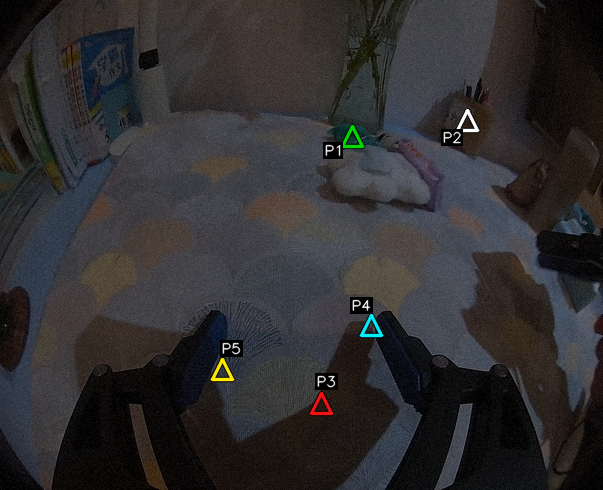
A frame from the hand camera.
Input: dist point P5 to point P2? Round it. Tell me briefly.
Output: Looks like 49 centimetres.
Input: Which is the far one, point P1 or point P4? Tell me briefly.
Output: The more distant is point P1.
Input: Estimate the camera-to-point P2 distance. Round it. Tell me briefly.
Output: 29 centimetres or so.
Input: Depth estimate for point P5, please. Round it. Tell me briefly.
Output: It's about 10 centimetres away.
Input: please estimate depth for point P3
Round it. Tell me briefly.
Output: Around 9 centimetres.
